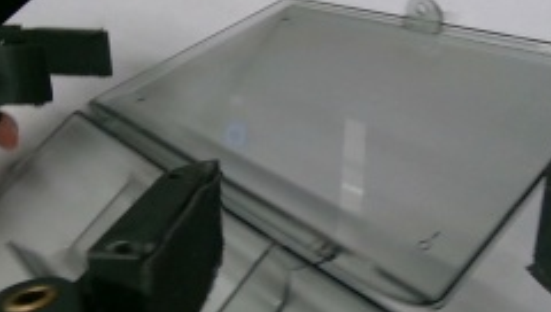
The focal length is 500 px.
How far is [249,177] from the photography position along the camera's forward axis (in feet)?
0.718

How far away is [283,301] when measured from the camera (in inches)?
6.80

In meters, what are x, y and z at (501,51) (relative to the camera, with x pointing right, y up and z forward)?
(0.091, 0.042, 0.192)

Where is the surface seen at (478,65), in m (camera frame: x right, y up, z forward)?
(0.082, 0.037, 0.194)

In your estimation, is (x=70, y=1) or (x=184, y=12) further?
(x=70, y=1)

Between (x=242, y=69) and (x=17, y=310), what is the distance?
216 millimetres

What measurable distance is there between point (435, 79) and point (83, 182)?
18.7cm

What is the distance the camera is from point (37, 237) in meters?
0.262

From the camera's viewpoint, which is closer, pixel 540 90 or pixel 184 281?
pixel 184 281

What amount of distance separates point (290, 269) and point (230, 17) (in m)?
0.184

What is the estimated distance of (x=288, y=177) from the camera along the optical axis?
20.7cm

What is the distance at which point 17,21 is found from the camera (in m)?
0.493

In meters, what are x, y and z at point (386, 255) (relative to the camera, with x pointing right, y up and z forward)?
(0.037, -0.033, 0.164)

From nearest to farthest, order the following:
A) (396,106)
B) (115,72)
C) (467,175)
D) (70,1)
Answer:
(467,175), (396,106), (115,72), (70,1)

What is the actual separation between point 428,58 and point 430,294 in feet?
0.347

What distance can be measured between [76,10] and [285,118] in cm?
28.6

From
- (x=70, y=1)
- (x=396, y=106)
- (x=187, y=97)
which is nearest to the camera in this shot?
(x=396, y=106)

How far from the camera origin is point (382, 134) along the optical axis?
0.197m

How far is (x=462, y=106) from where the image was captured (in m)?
0.186

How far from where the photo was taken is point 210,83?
0.909ft

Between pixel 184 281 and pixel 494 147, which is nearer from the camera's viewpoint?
pixel 184 281

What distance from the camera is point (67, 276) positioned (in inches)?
9.14

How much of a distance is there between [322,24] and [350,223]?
0.410ft
